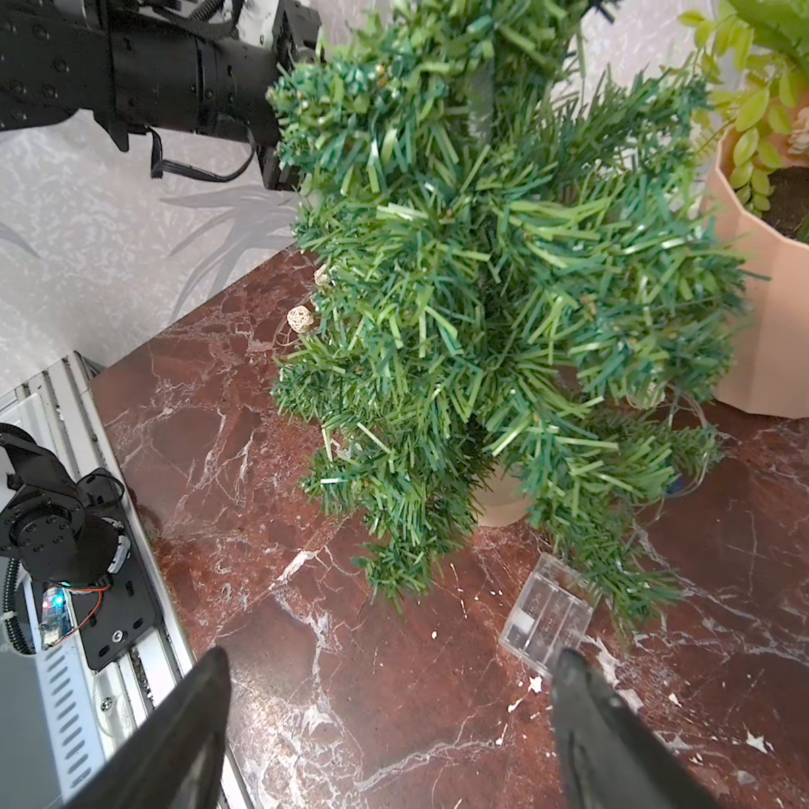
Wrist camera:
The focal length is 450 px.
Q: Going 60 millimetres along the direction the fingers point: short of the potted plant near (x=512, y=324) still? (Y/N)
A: Y.
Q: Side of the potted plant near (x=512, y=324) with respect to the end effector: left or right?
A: It's right for the potted plant near (x=512, y=324).
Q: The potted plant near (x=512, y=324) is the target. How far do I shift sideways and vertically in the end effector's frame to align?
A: Move the gripper 49 millimetres to the right and 34 millimetres up.
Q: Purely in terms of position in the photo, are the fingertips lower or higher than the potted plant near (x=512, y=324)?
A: In the photo, the fingertips appear lower than the potted plant near (x=512, y=324).
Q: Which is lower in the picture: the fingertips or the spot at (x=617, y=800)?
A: In the picture, the spot at (x=617, y=800) appears lower than the fingertips.
